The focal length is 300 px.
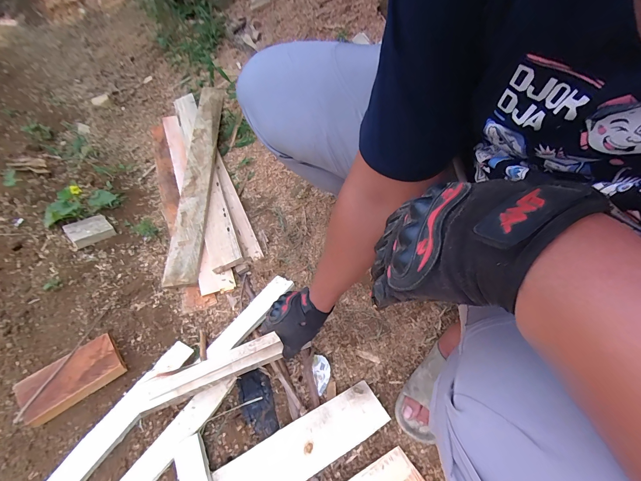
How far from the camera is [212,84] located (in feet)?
4.441

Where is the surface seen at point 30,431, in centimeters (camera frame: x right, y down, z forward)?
(-54.3, 35.8, 56.1)

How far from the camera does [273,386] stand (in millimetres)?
626

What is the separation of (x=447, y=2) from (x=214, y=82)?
1.323m

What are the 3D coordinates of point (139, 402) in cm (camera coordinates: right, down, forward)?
(-32.9, 29.4, 54.4)

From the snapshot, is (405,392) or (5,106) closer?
(405,392)

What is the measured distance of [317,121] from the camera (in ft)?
1.432

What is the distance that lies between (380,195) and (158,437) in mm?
589

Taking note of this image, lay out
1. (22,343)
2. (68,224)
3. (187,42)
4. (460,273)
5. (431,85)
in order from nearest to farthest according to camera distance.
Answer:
1. (460,273)
2. (431,85)
3. (22,343)
4. (68,224)
5. (187,42)

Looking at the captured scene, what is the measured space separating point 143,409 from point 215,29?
1.606 metres

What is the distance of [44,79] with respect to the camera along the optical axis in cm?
167.2

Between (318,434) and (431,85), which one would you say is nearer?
(431,85)

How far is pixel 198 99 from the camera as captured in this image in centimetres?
128.6

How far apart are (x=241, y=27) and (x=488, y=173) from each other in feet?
4.866

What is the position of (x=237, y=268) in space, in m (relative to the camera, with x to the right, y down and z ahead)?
(-0.229, 0.078, 0.823)

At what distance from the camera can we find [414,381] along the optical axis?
55.9cm

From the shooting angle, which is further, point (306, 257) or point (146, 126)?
point (146, 126)

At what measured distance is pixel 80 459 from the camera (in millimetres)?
520

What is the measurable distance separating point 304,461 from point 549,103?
61.0cm

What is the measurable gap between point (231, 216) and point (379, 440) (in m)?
0.684

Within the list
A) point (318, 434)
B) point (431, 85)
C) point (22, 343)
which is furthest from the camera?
point (22, 343)

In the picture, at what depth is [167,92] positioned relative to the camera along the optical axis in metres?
1.472

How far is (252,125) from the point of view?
48.6 centimetres
